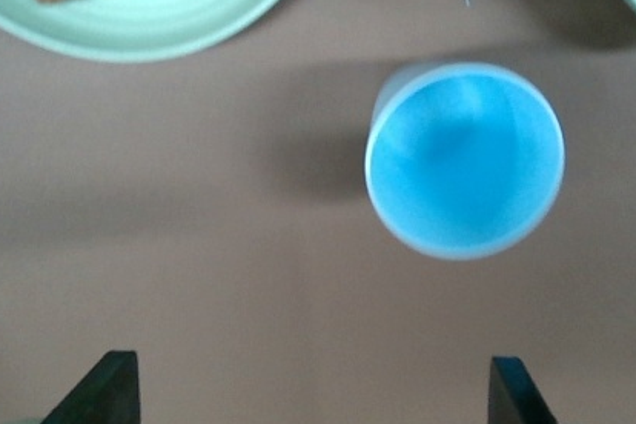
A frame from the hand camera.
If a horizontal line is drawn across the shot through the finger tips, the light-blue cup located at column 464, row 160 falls above it.
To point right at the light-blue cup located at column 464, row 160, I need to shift 6.7 cm to the right and 5.1 cm up.
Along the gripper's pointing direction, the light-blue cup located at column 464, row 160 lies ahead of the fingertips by 14.4 cm.
